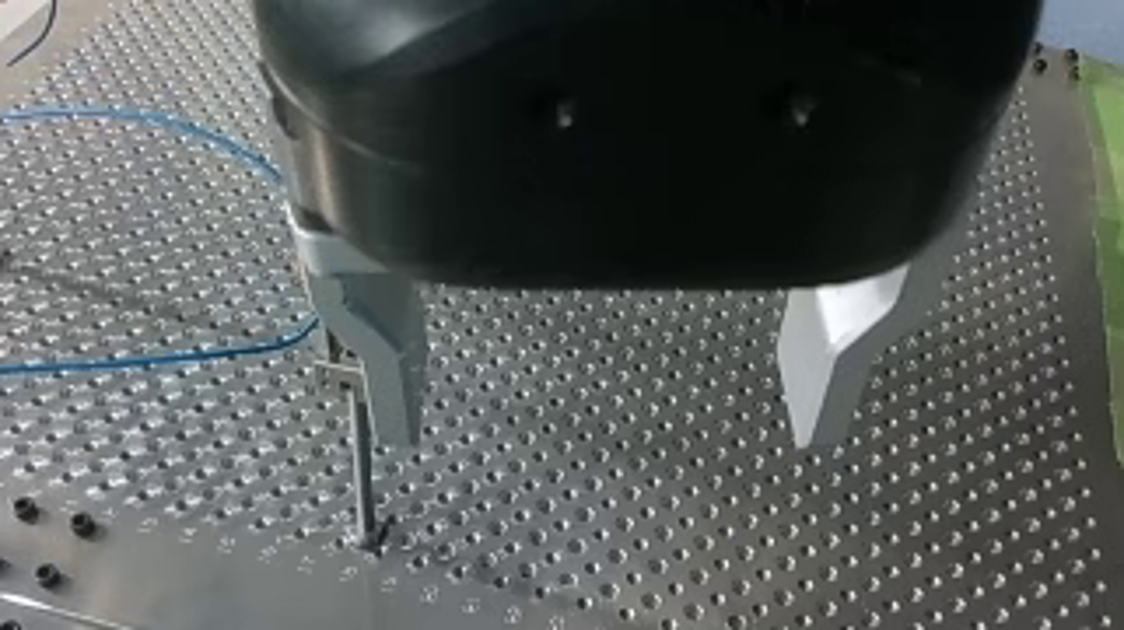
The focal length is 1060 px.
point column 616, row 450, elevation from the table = 0 millimetres.
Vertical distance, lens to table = 429 millimetres.
